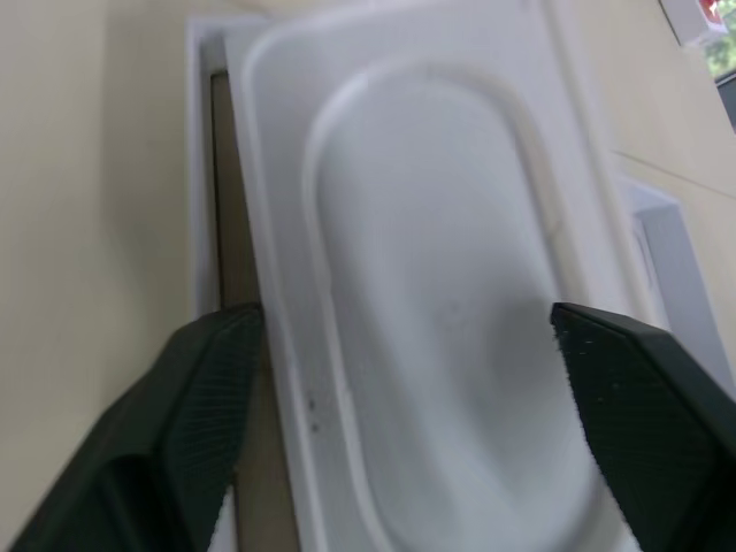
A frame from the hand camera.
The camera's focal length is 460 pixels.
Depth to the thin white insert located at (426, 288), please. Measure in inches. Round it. 4 inches
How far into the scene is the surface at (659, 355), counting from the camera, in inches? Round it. 3 inches
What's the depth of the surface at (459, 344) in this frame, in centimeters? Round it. 10 centimeters
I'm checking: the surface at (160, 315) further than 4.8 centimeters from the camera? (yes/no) yes
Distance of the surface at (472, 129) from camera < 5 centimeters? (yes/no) no
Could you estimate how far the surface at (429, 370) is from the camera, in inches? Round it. 4 inches
